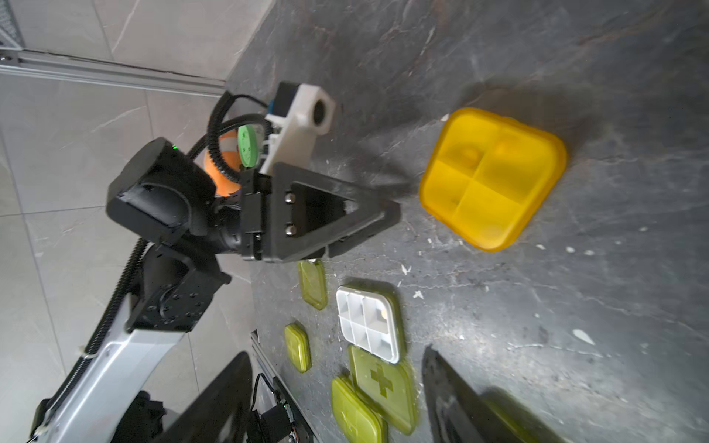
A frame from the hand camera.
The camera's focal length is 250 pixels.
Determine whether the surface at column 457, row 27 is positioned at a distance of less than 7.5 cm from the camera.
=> nope
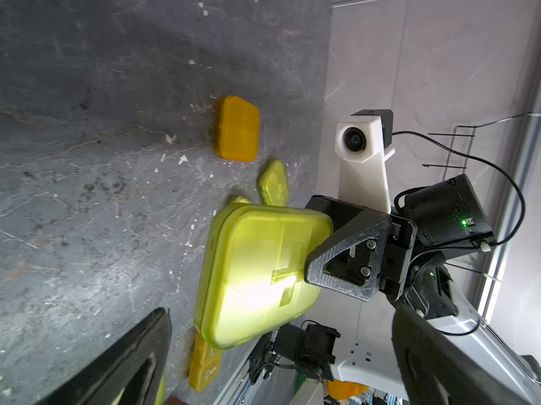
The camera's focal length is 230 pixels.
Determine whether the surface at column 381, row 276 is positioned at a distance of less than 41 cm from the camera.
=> yep
